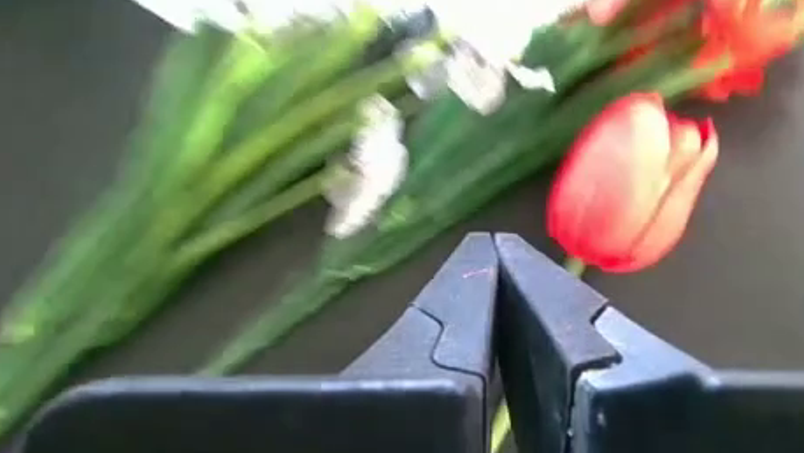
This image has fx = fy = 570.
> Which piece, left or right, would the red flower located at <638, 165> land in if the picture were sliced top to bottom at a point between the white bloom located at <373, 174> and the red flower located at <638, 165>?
Right
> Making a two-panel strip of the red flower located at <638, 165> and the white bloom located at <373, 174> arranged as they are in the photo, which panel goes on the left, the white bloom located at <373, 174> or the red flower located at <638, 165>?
The white bloom
